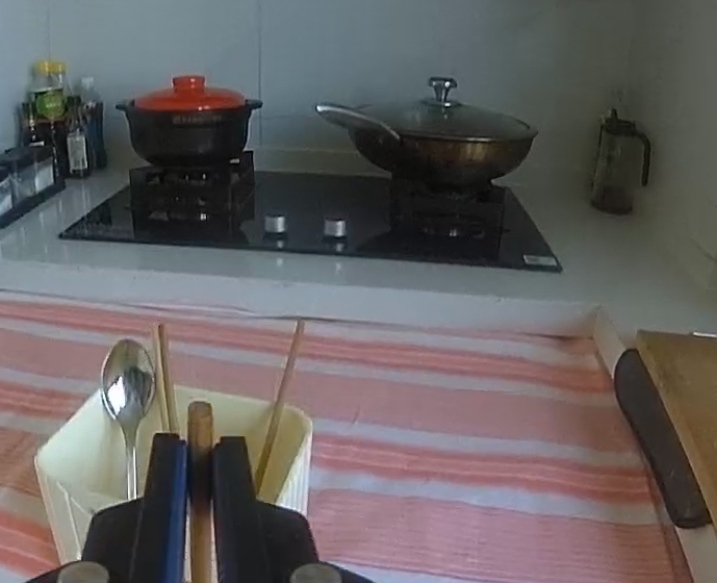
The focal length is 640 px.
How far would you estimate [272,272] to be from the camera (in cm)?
83.3

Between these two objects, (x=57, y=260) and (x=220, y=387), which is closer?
(x=220, y=387)

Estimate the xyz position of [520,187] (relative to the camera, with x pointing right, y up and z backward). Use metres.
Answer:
(0.347, 0.210, -1.304)

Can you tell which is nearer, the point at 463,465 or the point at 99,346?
the point at 463,465

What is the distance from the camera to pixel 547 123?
1274 millimetres

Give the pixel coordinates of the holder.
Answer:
[72,479]

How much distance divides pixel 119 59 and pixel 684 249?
117.5cm

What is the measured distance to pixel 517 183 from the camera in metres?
1.322

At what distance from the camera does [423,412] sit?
65.7 centimetres

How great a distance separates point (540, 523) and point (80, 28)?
128.6cm

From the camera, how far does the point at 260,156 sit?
52.17 inches

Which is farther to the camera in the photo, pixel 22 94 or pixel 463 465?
pixel 22 94

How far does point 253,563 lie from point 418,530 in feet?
1.479

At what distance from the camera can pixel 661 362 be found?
62.9cm

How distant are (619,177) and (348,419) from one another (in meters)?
0.839

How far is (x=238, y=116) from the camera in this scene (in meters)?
1.020

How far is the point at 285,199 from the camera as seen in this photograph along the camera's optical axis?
111.5cm

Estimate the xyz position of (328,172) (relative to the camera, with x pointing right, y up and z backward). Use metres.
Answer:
(-0.058, 0.242, -1.295)
